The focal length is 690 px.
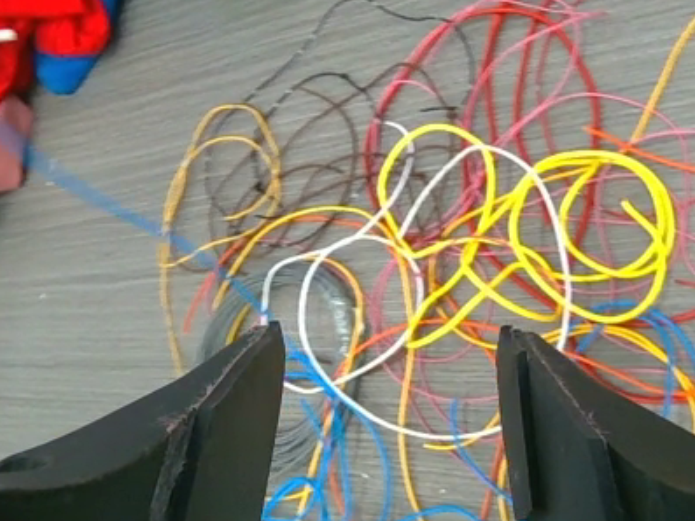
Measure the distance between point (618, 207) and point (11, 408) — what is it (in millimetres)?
472

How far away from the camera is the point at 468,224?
1.182 feet

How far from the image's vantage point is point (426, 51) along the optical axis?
16.26 inches

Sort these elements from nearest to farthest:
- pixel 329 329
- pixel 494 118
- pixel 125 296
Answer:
pixel 494 118 → pixel 329 329 → pixel 125 296

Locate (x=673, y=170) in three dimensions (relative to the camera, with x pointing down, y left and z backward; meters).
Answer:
(-0.043, -0.154, -0.312)

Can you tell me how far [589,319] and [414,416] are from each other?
0.339 feet

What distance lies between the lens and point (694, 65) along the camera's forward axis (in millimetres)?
320

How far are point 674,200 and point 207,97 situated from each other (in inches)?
13.53

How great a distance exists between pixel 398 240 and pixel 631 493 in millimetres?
312

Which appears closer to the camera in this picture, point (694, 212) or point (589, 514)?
point (589, 514)

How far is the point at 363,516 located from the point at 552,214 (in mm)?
182

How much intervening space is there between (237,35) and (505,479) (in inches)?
14.62

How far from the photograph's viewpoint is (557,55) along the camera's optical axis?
0.362 m

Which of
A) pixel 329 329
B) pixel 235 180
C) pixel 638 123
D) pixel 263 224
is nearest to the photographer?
pixel 638 123

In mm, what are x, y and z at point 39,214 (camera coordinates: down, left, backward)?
(-39, 259, -599)

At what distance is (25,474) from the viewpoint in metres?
0.067

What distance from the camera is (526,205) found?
34.2 cm

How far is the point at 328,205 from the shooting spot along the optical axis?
0.425 metres

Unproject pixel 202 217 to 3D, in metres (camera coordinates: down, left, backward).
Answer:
(-0.030, 0.100, -0.486)

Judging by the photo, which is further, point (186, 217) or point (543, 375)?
point (186, 217)

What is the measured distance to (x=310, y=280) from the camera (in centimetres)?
40.1

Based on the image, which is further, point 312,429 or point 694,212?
point 312,429

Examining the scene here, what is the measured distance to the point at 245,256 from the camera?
0.450 meters
